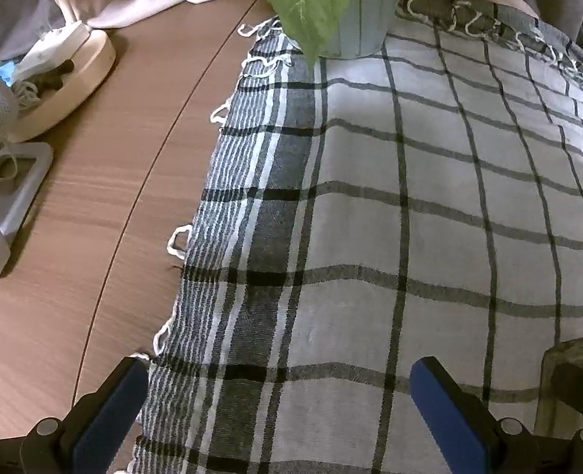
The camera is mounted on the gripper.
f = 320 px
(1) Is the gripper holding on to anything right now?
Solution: No, its fingers are open and nothing is between them.
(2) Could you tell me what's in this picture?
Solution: A robot gripper's two dark fingers reach over a checked cloth with a looped fringe, spread on a brown wooden surface, with a leafy plant in a pot at the top.
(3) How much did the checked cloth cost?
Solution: The photo can't tell me that.
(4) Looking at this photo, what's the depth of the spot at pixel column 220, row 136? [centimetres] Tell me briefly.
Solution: I'd estimate 21.8 cm.
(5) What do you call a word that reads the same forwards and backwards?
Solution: A palindrome
